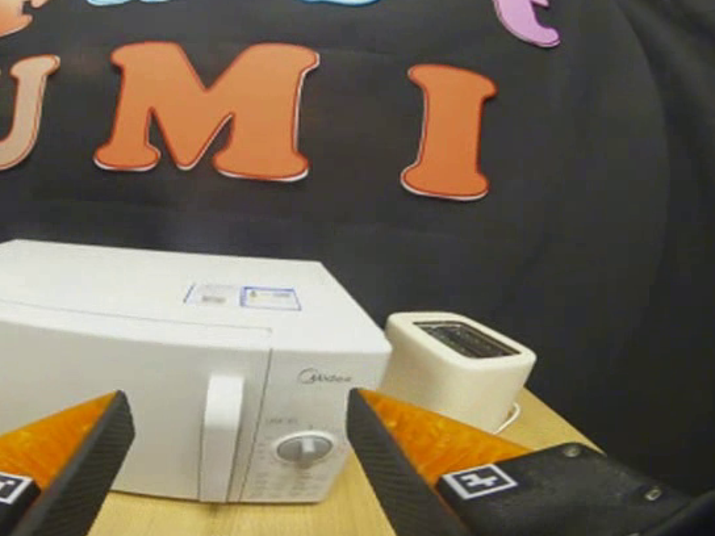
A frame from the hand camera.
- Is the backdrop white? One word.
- No
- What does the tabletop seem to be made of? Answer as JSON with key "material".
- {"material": "wood"}
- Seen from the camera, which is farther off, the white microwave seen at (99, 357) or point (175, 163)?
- Point (175, 163).
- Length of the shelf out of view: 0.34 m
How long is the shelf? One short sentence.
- The shelf is 0.34 m long.
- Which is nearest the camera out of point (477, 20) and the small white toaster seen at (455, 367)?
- The small white toaster seen at (455, 367).
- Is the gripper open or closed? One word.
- Open
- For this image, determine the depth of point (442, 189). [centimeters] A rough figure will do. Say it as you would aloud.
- Seventy-three centimetres.
